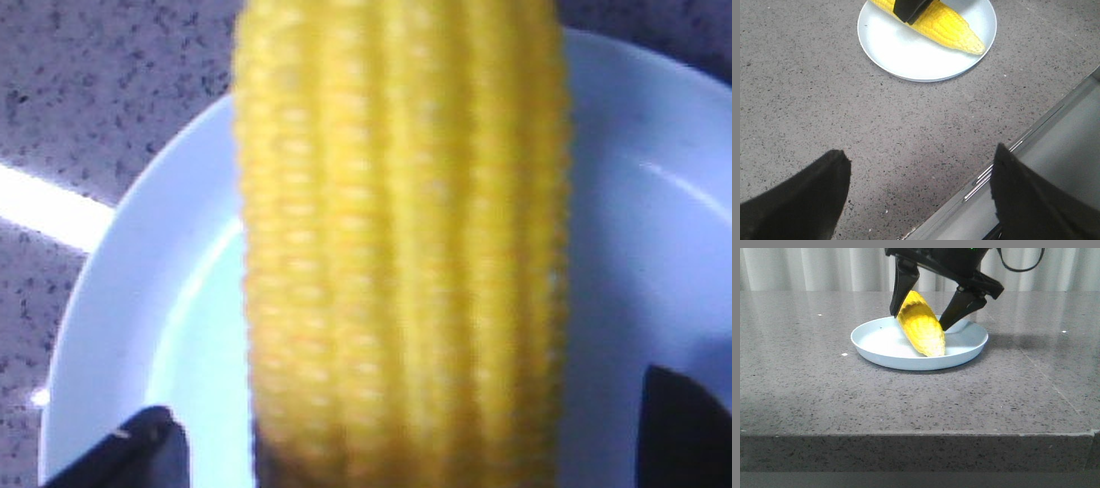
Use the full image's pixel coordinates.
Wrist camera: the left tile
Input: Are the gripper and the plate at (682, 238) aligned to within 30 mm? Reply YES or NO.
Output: NO
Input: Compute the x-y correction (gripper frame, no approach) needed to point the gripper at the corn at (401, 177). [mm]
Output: left by 3 mm, then up by 45 mm
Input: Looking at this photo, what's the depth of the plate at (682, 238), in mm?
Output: about 137 mm
